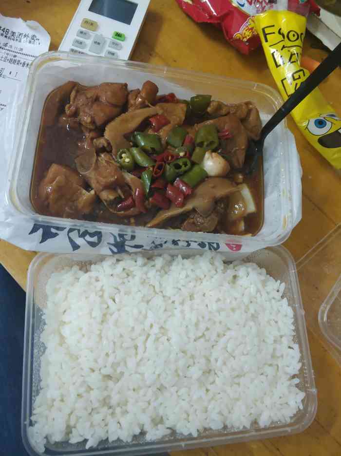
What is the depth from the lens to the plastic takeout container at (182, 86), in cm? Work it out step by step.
Opposite edges: (12, 167), (301, 167)
True size across the view ≈ 20.5 cm
Apparent size = 301 - 12 = 289 px
Focal length ≈ 360 px
Depth = focal length * true size / apparent size = 360 * 20.5 / 289 = 25.5 cm
